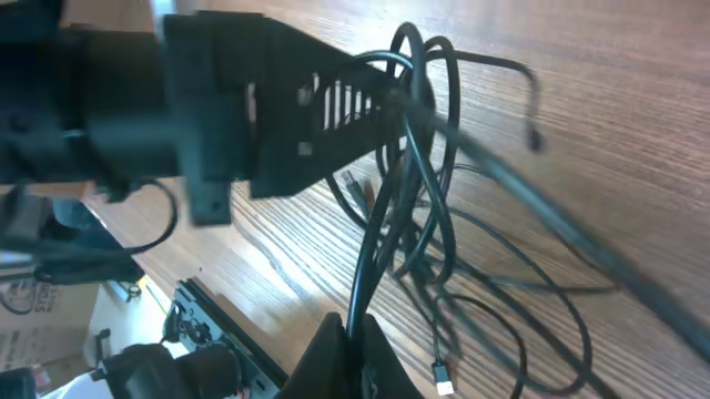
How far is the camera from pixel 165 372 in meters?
0.35

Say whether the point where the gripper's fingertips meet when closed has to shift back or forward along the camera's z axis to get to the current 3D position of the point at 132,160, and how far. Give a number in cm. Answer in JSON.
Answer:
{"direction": "forward", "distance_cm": 2.9}

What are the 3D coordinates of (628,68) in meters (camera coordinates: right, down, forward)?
(0.196, -0.092, 0.252)

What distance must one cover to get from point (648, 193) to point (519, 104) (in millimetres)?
109

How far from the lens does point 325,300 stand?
1.277ft

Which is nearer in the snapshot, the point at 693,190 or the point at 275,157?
the point at 275,157

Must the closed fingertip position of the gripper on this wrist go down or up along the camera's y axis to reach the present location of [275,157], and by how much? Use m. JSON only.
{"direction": "up", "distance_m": 0.050}

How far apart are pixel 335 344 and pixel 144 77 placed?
0.335 ft

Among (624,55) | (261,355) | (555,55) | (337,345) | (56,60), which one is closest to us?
(337,345)

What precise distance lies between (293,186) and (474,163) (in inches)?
7.99

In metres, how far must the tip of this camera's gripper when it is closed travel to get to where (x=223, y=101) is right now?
0.08

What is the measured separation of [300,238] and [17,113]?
31.0 centimetres

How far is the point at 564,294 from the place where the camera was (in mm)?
269

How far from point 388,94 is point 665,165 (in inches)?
8.40

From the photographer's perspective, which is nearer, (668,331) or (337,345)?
(337,345)

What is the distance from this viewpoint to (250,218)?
0.46 metres

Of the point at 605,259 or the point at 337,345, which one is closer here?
the point at 337,345

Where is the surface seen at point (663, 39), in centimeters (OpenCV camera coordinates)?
(21.2, -10.8, 24.2)

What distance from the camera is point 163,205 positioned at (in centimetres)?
56.5

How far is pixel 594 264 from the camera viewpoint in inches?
10.22

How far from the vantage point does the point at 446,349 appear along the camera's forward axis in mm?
317

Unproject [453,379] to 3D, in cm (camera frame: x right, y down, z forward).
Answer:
(8.9, 15.9, 31.3)

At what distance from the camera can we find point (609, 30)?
259 millimetres

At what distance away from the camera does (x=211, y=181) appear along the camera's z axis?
0.387 ft

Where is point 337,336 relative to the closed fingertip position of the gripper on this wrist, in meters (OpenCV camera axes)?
(-0.003, -0.005, -0.018)

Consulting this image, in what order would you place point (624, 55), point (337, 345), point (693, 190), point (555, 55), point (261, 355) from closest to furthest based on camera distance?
point (337, 345)
point (693, 190)
point (624, 55)
point (555, 55)
point (261, 355)

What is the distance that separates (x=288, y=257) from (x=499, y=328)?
0.23m
